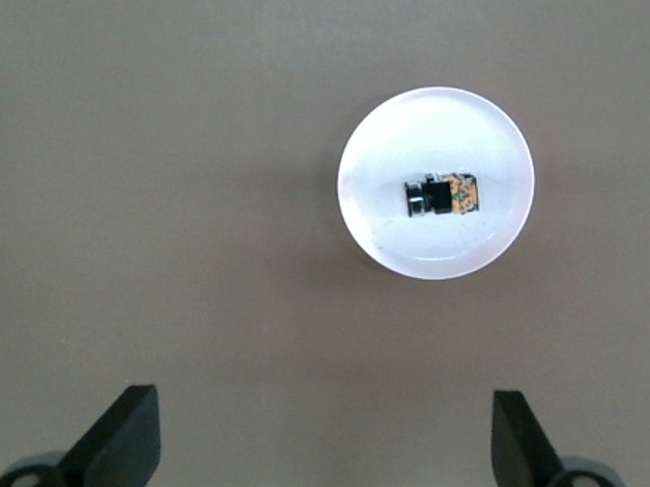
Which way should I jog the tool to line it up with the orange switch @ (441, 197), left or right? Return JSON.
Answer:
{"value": "right"}
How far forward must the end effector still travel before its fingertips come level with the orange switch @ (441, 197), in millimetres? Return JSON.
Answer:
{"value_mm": 370}
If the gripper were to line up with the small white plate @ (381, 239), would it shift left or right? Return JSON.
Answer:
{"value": "right"}
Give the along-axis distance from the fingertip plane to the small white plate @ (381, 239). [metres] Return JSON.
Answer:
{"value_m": 0.401}
